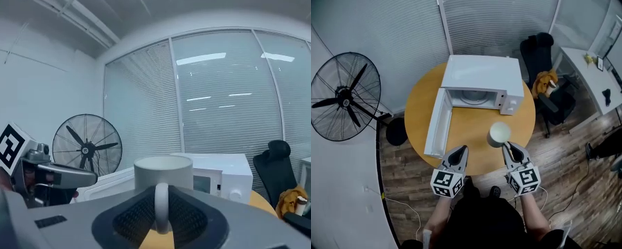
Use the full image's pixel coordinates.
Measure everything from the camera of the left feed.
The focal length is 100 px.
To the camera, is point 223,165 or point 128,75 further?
point 128,75

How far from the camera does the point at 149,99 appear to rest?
1.20 meters

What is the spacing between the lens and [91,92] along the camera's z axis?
4.948ft

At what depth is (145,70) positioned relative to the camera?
1257 millimetres

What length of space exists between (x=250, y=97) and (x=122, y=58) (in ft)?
5.63

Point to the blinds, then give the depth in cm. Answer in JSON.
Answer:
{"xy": [230, 111], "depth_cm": 84.3}

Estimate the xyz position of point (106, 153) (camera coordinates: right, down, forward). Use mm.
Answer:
(-581, 328, 1142)

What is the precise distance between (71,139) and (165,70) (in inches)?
50.19

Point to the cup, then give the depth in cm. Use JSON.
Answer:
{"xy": [163, 165], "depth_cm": 11.5}

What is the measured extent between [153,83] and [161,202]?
4.055 ft

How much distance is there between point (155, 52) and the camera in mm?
1225

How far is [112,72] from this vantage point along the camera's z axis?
1492 millimetres

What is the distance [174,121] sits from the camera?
1.06 meters

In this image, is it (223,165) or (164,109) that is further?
(164,109)

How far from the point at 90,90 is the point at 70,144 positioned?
3.112 feet

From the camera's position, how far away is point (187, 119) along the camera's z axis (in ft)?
3.28

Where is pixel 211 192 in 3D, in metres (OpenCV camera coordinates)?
(0.204, 0.247, 0.304)

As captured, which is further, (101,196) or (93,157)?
(93,157)

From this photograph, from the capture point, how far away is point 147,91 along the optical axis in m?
1.22
